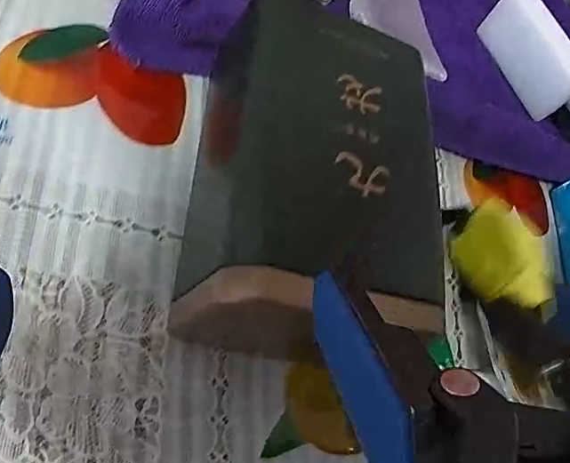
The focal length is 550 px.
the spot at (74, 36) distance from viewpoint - 21.1 cm.
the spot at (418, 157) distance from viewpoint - 19.0 cm.
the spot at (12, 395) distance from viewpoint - 15.5 cm.
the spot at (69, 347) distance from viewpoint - 17.1 cm.
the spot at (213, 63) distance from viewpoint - 22.7 cm.
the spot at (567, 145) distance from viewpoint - 30.6 cm.
